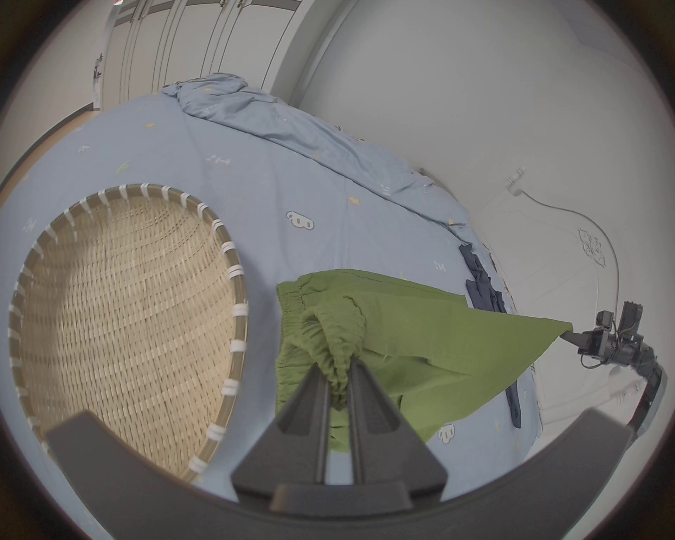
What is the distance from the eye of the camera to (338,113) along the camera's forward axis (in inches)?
43.76

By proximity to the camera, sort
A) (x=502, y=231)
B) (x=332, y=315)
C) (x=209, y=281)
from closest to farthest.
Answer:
(x=332, y=315) → (x=209, y=281) → (x=502, y=231)

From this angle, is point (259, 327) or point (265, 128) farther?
point (265, 128)

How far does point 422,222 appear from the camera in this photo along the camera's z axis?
60.4 cm

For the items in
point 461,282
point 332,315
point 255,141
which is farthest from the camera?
point 461,282

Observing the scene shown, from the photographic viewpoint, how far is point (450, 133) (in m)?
1.100

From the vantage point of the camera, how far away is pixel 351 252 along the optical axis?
0.333 metres

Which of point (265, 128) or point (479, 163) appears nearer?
point (265, 128)

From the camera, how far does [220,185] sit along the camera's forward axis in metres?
0.266

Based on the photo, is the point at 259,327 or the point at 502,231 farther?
the point at 502,231

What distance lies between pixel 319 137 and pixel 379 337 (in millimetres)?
599

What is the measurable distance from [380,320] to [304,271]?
17.2 centimetres

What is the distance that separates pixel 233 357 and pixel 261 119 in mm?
620

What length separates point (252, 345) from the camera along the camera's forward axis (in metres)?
0.176

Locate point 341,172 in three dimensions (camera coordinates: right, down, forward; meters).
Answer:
(0.011, -0.289, 0.499)

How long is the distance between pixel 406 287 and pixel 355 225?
0.168 m

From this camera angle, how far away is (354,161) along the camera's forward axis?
526 mm

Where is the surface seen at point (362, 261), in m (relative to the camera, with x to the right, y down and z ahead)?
(0.047, -0.017, 0.334)

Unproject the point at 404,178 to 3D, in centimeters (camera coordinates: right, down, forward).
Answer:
(25.2, -34.4, 61.5)

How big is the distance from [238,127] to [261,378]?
596 millimetres

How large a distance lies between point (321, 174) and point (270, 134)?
0.195m

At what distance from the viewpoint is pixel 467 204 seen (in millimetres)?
1233

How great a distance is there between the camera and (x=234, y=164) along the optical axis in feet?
1.024
